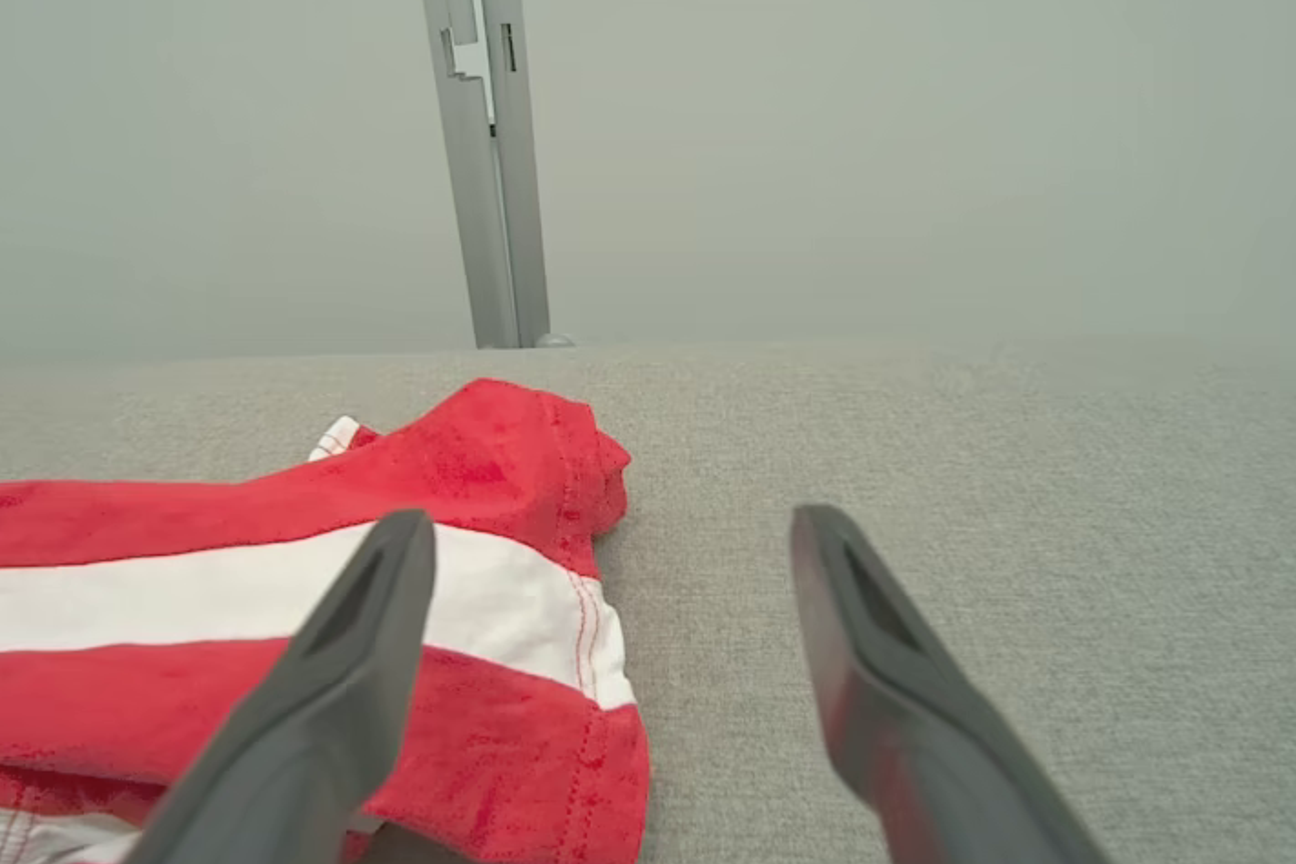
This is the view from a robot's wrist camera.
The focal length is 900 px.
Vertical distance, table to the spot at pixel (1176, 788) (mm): 0
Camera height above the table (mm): 199
